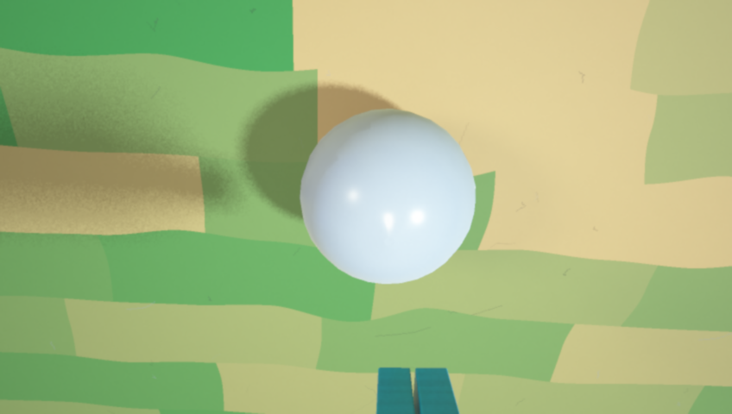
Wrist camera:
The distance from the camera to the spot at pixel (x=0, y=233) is 19.9 cm.
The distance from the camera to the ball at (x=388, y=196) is 12.8 cm.
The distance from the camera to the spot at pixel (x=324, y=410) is 24.5 cm.
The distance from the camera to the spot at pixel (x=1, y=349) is 22.9 cm.
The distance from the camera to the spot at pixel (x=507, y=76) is 16.5 cm.
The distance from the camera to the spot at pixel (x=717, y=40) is 15.9 cm.
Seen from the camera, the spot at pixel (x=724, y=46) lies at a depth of 16.0 cm.
